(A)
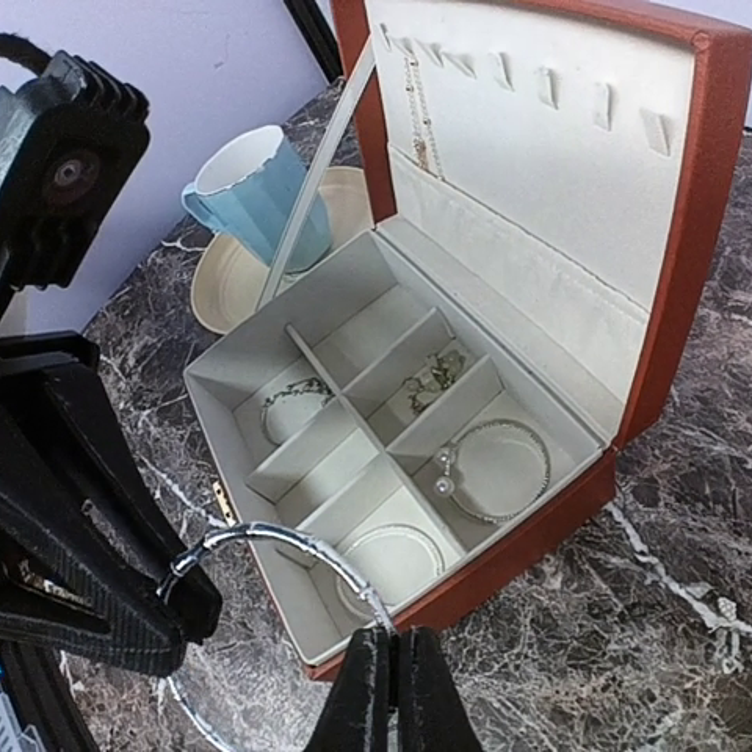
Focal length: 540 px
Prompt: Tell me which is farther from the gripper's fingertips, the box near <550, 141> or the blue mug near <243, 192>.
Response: The blue mug

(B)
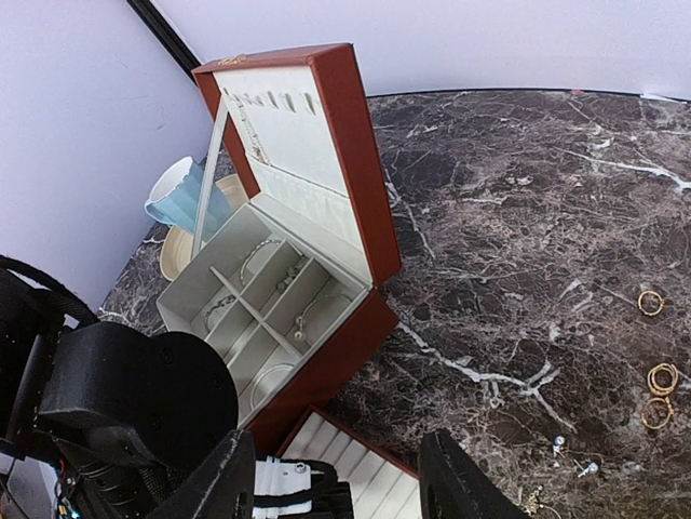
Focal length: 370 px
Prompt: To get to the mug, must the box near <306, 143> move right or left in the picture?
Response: Left

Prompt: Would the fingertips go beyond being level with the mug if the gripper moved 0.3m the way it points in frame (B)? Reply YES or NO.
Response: NO

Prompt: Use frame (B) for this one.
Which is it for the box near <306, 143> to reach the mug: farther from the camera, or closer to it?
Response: Farther

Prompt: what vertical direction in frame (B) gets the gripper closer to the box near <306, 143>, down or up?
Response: Up

